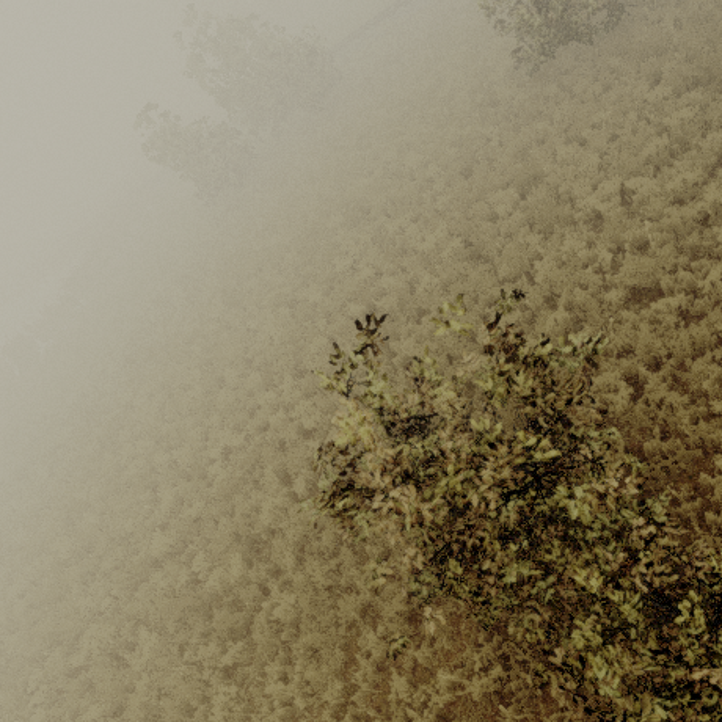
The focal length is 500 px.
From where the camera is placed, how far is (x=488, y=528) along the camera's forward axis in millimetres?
3815

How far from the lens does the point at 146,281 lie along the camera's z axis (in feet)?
90.7

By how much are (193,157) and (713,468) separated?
2602 centimetres

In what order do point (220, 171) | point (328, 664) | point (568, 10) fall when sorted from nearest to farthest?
point (328, 664) → point (568, 10) → point (220, 171)

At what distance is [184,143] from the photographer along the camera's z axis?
26173 mm

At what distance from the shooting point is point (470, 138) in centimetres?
1544

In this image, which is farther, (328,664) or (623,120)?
(623,120)

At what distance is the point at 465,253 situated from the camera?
1181 cm

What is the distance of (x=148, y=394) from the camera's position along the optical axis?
725 inches

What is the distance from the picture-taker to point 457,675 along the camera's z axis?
254 inches

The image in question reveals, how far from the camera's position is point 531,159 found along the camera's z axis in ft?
42.7

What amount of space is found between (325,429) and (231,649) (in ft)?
15.0

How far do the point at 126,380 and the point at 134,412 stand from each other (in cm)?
235

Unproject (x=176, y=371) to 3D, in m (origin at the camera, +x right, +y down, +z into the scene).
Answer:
(-6.38, 0.38, 17.71)

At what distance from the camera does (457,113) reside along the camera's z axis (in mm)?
17255

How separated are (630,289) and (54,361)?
93.0 ft

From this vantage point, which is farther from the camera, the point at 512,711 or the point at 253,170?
the point at 253,170

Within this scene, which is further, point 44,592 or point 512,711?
point 44,592

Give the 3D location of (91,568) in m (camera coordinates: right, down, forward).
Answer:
(-6.93, 5.38, 13.06)

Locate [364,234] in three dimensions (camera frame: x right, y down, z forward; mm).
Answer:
(138, -3767, 15196)

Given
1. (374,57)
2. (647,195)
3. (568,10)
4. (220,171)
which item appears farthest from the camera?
(374,57)
